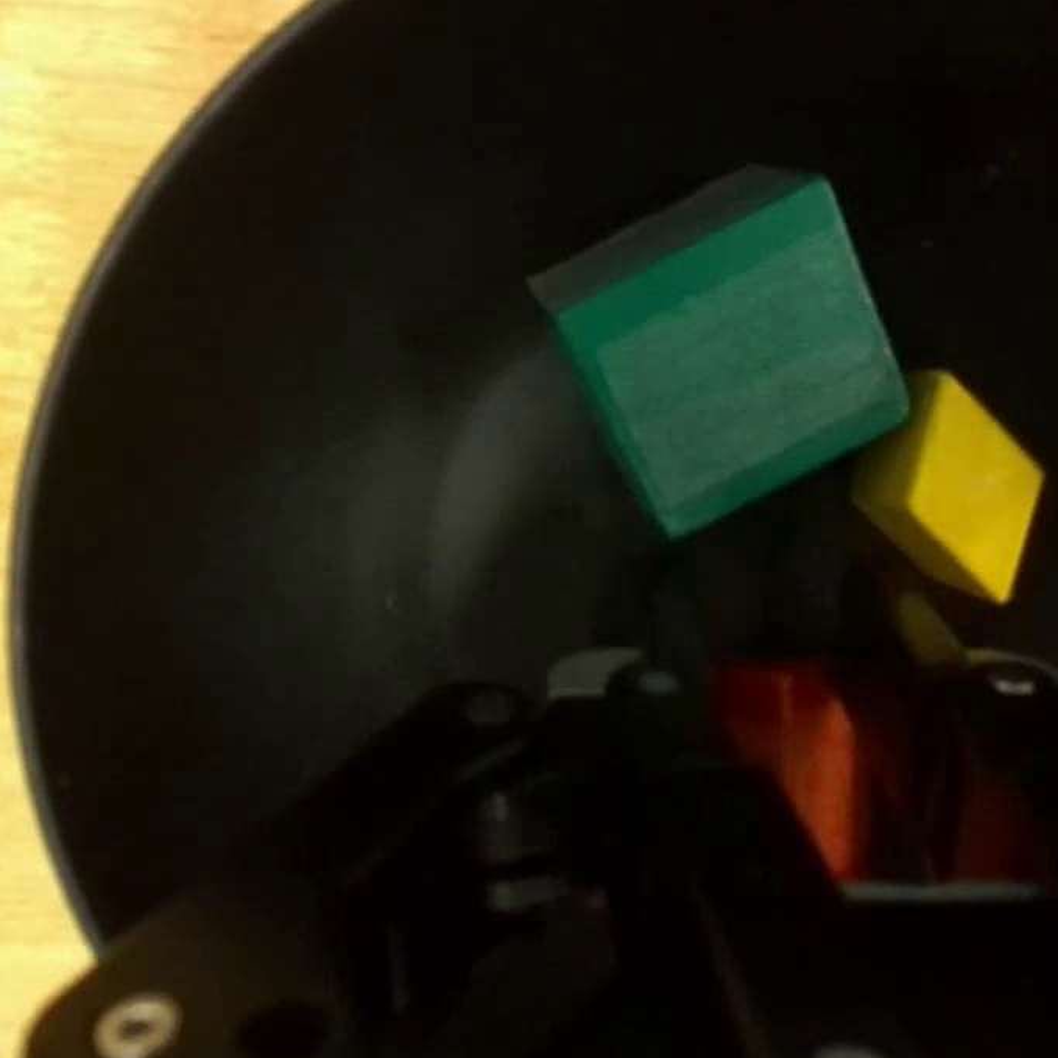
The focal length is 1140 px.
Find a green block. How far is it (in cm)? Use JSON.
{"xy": [744, 385], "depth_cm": 15.2}
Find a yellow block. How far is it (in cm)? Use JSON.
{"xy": [976, 490], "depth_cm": 16.6}
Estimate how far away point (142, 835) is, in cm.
14.0
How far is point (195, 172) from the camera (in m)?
0.12
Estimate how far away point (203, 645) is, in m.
0.15
